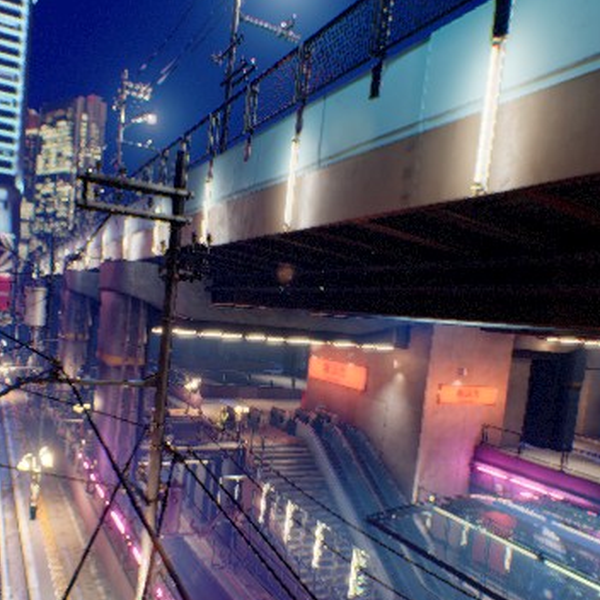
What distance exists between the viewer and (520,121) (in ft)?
23.8

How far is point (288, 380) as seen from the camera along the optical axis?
63760 mm

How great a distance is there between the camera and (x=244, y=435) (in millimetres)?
32172

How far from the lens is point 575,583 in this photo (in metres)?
25.7

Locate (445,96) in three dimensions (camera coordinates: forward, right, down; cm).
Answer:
(836, 202, -285)

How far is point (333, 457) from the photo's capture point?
107 feet

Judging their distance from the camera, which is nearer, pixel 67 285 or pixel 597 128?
pixel 597 128

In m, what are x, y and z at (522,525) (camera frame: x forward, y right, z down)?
(29.49, 11.80, 12.21)

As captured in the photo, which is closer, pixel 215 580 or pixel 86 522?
pixel 86 522

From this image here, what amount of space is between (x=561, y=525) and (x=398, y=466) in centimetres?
1231

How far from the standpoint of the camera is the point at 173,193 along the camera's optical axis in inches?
351

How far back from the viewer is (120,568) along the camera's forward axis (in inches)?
497

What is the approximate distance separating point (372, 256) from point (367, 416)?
2179cm

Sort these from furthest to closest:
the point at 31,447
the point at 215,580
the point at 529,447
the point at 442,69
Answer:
the point at 529,447 → the point at 215,580 → the point at 31,447 → the point at 442,69

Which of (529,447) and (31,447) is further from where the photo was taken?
(529,447)

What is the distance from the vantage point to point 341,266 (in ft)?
53.0

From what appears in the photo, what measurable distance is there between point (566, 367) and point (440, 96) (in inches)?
1393

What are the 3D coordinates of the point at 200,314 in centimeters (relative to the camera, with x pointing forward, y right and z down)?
(2428, -457, 71)

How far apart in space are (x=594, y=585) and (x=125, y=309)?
19123 millimetres

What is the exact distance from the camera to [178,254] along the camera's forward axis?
9.07 meters

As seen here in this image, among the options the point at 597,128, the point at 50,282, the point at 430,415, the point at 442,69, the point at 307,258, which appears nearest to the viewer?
the point at 597,128

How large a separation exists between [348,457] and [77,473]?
1744cm

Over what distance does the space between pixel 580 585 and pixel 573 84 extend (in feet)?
90.6
